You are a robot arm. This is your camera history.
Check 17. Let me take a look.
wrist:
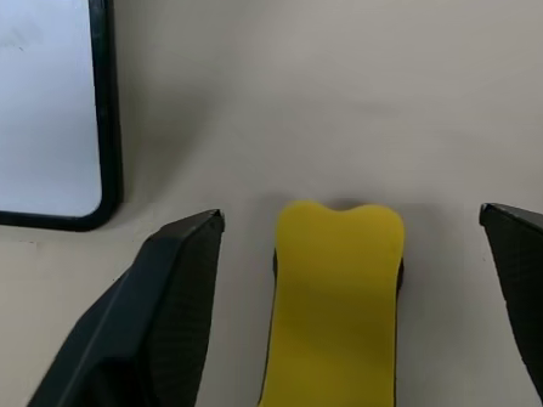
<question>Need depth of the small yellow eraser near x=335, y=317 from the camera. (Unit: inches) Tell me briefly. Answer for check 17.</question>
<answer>It's 4.2 inches away.</answer>
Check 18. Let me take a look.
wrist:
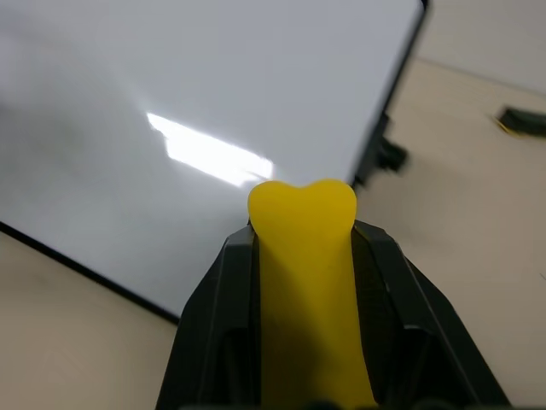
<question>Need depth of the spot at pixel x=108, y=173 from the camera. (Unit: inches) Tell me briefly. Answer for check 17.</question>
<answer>I'd say 5.0 inches.</answer>
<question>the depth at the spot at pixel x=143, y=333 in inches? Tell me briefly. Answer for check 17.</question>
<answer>Roughly 2.5 inches.</answer>
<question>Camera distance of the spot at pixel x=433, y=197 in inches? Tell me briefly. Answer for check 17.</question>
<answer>4.9 inches, roughly.</answer>
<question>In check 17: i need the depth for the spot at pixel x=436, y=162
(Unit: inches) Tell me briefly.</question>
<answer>5.0 inches or so.</answer>
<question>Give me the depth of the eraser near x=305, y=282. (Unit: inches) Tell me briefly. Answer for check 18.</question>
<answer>About 3.5 inches from the camera.</answer>
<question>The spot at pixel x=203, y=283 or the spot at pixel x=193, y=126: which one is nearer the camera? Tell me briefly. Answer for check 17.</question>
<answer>The spot at pixel x=203, y=283, by the look of it.</answer>
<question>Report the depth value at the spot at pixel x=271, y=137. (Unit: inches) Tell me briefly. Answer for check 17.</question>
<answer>Depth: 5.2 inches.</answer>
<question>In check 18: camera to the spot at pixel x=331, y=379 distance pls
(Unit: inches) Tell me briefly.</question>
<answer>Close to 3.1 inches.</answer>
